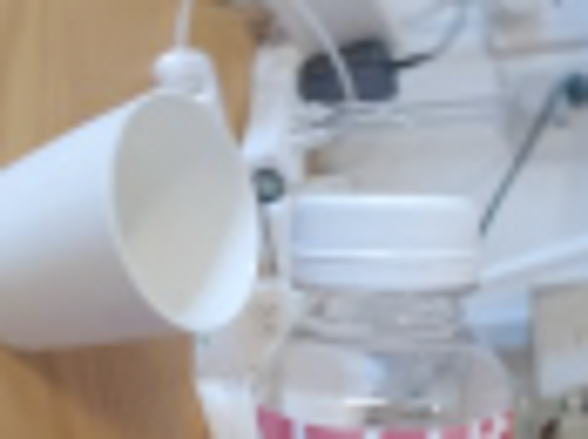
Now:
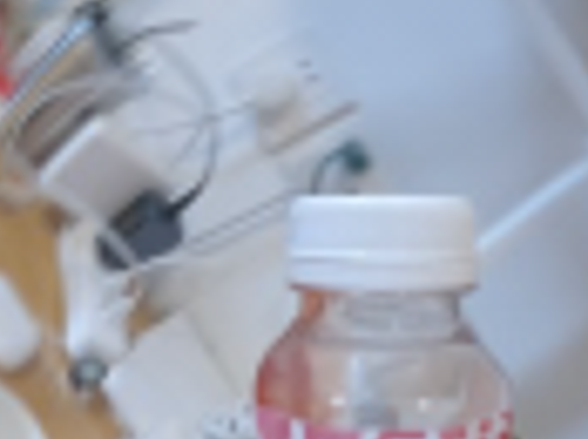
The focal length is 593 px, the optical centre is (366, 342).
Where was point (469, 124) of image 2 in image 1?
out of view
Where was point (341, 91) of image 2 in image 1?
[584, 23]
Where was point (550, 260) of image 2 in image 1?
out of view
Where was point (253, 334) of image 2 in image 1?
hidden
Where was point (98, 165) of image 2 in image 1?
out of view
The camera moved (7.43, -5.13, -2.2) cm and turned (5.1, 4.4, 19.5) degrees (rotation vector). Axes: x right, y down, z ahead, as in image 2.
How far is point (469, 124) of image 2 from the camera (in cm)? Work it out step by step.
In image 1: out of view, so can't triangulate
Estimated depth ≈ 44.1 cm
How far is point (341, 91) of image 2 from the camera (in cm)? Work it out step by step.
In image 1: (584, 23)
Lens distortion: too large to triangulate
Estimated depth ≈ 45.2 cm
